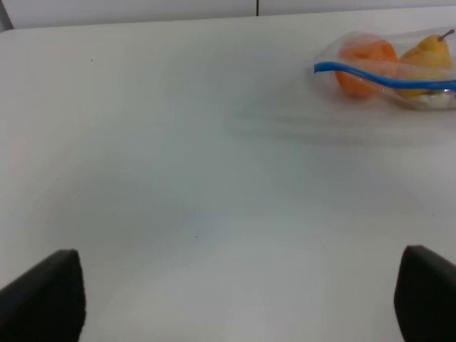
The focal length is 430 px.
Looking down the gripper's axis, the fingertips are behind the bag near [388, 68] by 0.341 meters.
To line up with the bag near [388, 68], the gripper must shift right.
